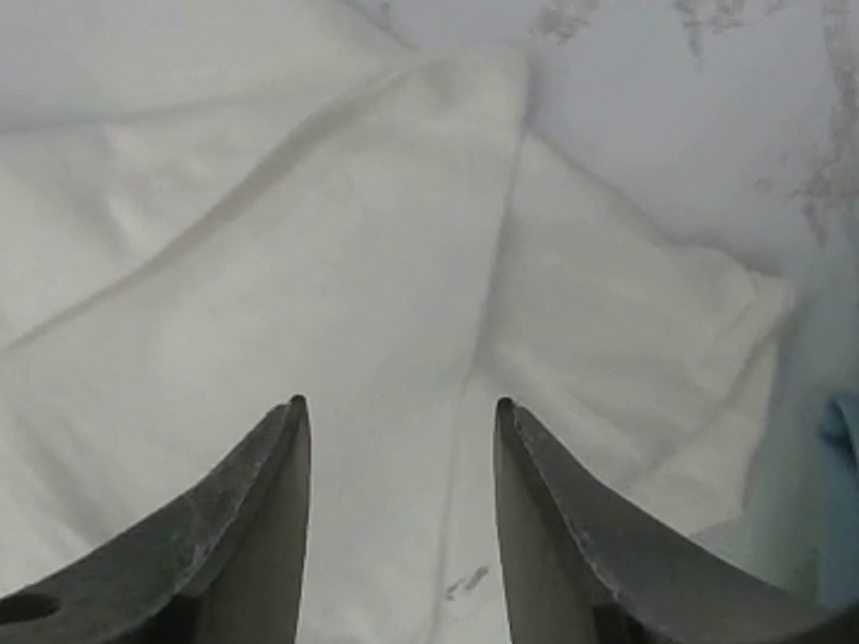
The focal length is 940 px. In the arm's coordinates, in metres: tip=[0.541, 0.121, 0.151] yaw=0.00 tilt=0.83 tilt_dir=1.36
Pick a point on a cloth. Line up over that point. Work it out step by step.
Cloth: at (41, 183)
Going straight down, the gripper lands at: (304, 345)
Offset right in the image: about -0.074 m
Offset up in the image: about 0.048 m
Image right, in the arm's axes = (cos(yaw), sin(yaw)) = (cos(0.00), sin(0.00)) = (1.000, 0.000)
Image up, in the arm's axes = (-sin(yaw), cos(yaw)) = (0.000, 1.000)
Move = offset right * image right + offset up * image up = -0.074 * (1.000, 0.000) + 0.048 * (0.000, 1.000) = (-0.074, 0.048) m
Goal = tip + move = (0.541, 0.121) + (-0.074, 0.048) = (0.467, 0.169) m
Length of the move = sqrt((-0.074)^2 + 0.048^2) = 0.088 m
Lined up before the move (within 0.02 m)? 0.088 >= 0.02, so no
